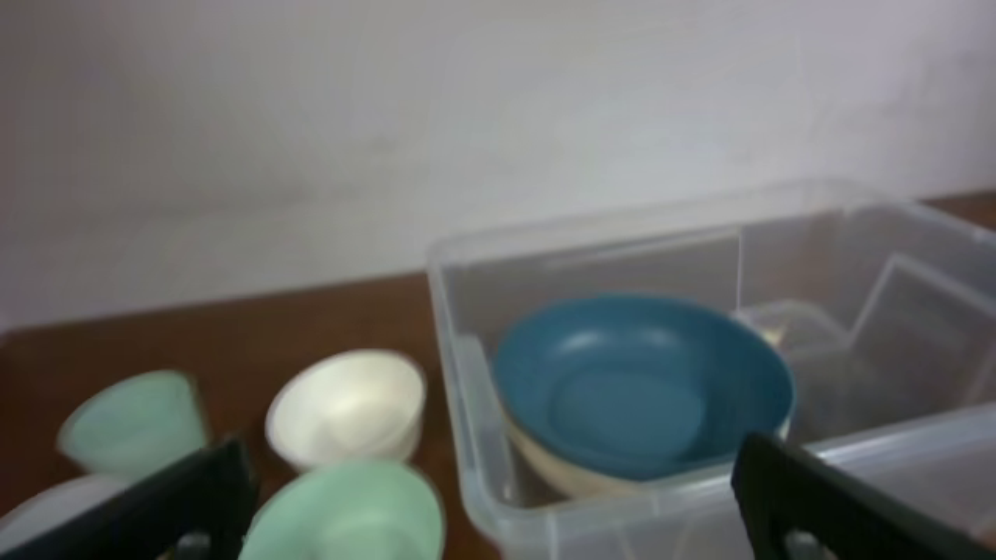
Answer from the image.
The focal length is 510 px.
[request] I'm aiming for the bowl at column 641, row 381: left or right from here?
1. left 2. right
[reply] 2.
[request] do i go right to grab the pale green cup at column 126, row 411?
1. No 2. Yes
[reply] 1.
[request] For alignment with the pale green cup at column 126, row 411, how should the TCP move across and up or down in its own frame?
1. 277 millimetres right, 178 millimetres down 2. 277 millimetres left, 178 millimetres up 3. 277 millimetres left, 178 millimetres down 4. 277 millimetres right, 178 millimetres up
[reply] 3.
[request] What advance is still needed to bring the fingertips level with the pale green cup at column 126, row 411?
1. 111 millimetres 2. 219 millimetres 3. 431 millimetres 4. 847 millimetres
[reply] 2.
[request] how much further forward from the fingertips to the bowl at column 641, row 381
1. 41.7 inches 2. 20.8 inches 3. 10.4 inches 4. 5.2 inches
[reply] 3.
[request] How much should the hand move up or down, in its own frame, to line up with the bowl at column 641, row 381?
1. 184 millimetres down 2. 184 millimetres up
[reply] 1.
